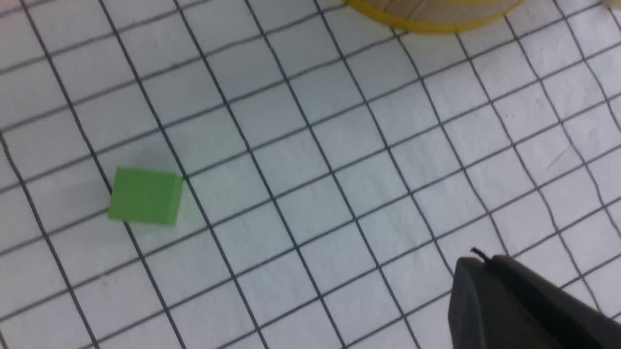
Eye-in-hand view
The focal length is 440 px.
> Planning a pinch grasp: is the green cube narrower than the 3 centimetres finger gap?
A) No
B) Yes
A
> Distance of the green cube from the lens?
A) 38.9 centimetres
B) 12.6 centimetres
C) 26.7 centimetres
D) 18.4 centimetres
C
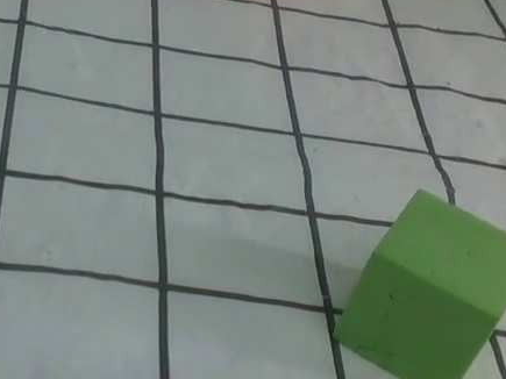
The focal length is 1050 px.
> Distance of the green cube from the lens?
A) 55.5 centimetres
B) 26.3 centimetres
B
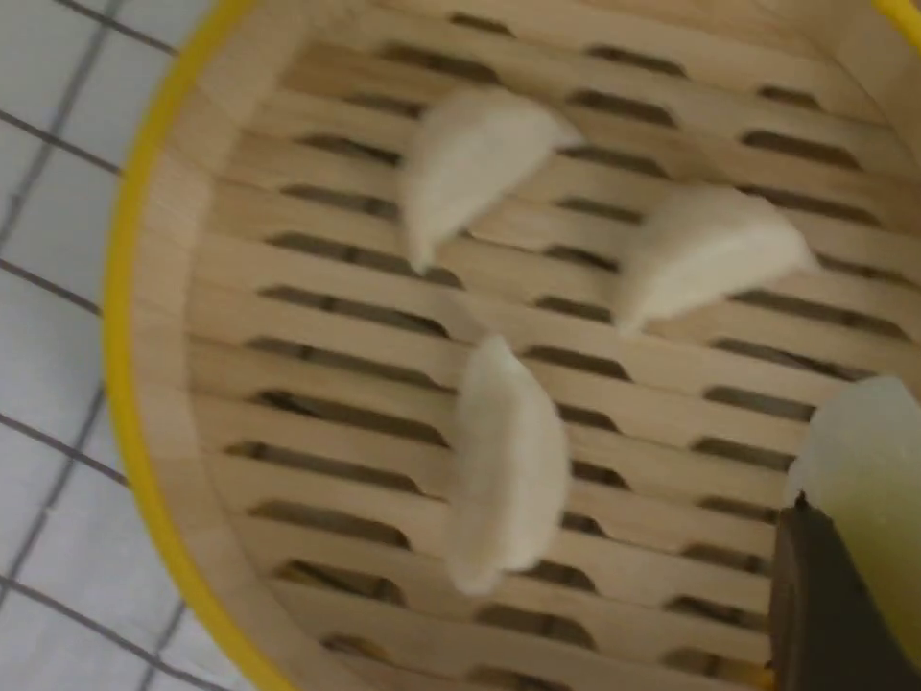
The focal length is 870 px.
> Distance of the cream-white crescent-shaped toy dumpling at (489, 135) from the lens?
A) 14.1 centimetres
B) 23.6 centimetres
B
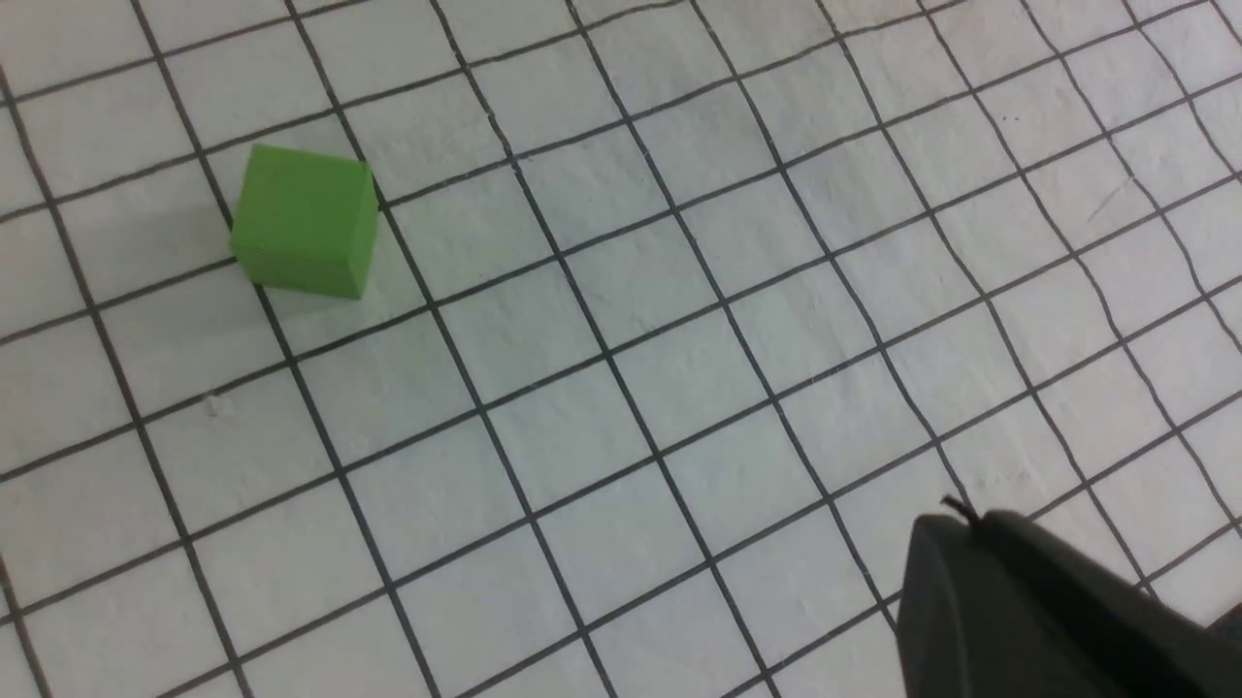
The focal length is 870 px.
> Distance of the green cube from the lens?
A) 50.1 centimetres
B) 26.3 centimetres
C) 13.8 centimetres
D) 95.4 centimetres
B
